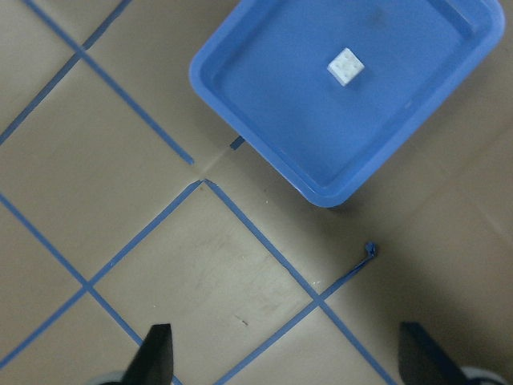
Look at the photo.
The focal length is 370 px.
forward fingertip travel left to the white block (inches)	12
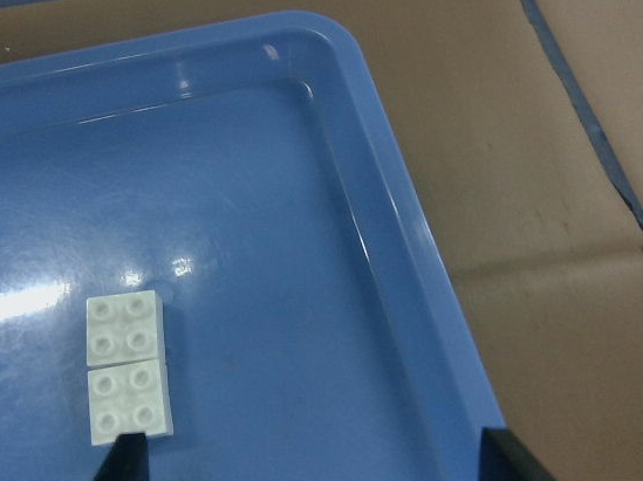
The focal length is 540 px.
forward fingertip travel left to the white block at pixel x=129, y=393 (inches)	4
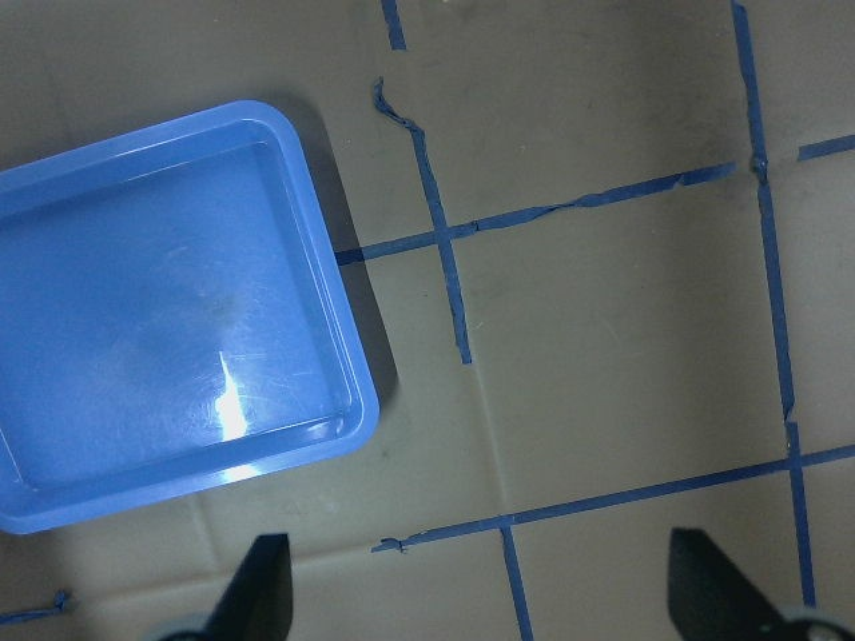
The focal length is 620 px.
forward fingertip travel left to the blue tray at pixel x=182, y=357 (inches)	13
